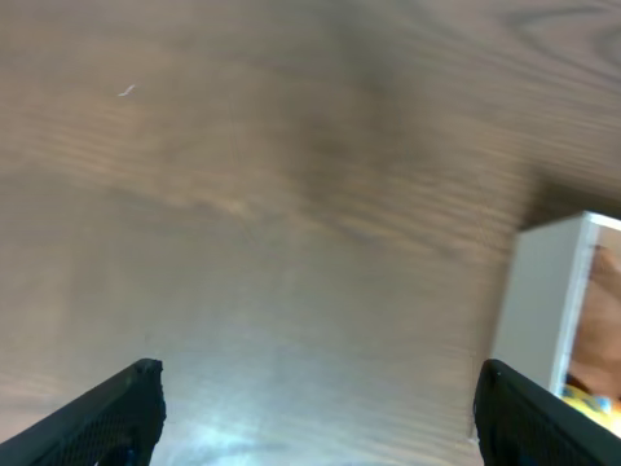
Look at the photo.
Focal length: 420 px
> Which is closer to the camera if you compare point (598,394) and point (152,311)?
point (598,394)
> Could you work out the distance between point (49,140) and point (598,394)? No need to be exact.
about 49 cm
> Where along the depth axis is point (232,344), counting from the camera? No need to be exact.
about 36 cm
